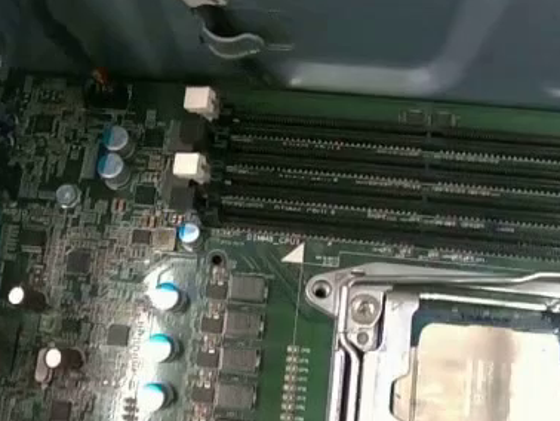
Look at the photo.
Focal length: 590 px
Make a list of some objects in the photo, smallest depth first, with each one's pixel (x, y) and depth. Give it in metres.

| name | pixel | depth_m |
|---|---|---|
| silver cylindrical capacitor | [151, 398] | 0.166 |
| silver cylindrical capacitor | [55, 357] | 0.167 |
| silver cylindrical capacitor | [160, 347] | 0.169 |
| silver cylindrical capacitor | [166, 297] | 0.172 |
| silver cylindrical capacitor | [24, 297] | 0.172 |
| silver cylindrical capacitor | [190, 237] | 0.174 |
| silver cylindrical capacitor | [113, 171] | 0.180 |
| silver cylindrical capacitor | [116, 138] | 0.182 |
| silver cylindrical capacitor | [68, 196] | 0.186 |

